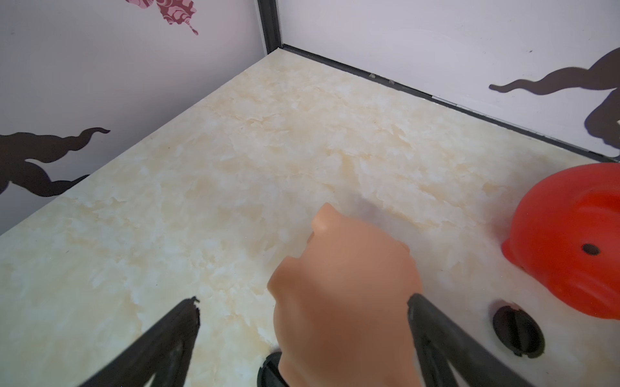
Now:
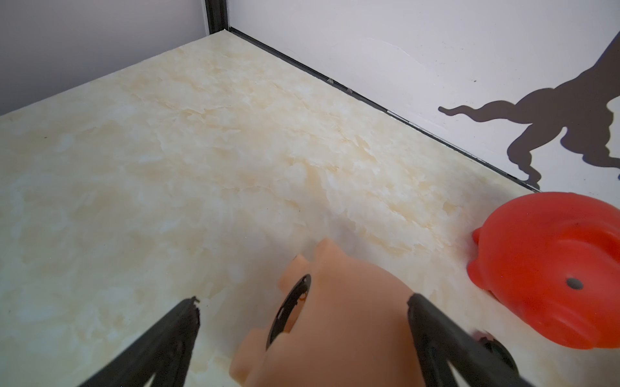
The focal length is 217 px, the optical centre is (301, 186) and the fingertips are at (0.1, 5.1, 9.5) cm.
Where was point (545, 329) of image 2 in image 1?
[566, 296]
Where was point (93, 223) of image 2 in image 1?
[196, 200]
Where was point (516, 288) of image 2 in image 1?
[538, 259]
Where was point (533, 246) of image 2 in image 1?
[553, 216]
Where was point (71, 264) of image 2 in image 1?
[186, 224]
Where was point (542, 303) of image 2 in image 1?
[561, 272]
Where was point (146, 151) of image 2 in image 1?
[224, 152]
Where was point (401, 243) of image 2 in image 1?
[428, 219]
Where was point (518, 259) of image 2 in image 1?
[538, 230]
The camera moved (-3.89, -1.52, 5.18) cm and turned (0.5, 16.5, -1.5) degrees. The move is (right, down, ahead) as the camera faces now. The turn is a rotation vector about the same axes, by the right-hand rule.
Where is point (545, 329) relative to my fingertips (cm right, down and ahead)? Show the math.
Same point in image 1: (566, 296)
Lens distortion: small
Corrected for the turn = (566, 296) rotated by (-0.5, -16.5, 1.5) degrees = (447, 277)
Shift in x = 447 - 545 = -98 px
Pixels from centre = 447 - 301 = 146 px
Depth = (focal length × move right - pixels from centre × move ahead) / shift = (217 × (-3.89) - 146 × 5.18) / (-98) = (-844.13 - 756.28) / (-98) = -1600.41 / (-98) = 16.3 cm
Right of the camera ≈ 18.3 cm
Down from the camera ≈ 10.1 cm
Offset = (right, down, depth) - fingertips = (18.3, 10.1, 16.3) - (0.1, 5.1, 9.5) = (18.2, 5.0, 6.8) cm
Would closing now pinch that exact spot? no
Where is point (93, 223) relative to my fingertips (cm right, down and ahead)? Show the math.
Same point in image 1: (196, 200)
Lens distortion: small
Corrected for the turn = (196, 200) rotated by (-0.5, -16.5, 1.5) degrees = (103, 201)
Shift in y = 201 - 223 = -22 px
Pixels from centre = 201 - 186 = 15 px
Depth = (focal length × move down - pixels from centre × move ahead) / shift = (217 × (-1.52) - 15 × 5.18) / (-22) = (-329.84 - 77.7) / (-22) = -407.54 / (-22) = 18.5 cm
Right of the camera ≈ -17.8 cm
Down from the camera ≈ 3.0 cm
Offset = (right, down, depth) - fingertips = (-17.8, 3.0, 18.5) - (0.1, 5.1, 9.5) = (-17.9, -2.1, 9.0) cm
Would closing now pinch that exact spot? no
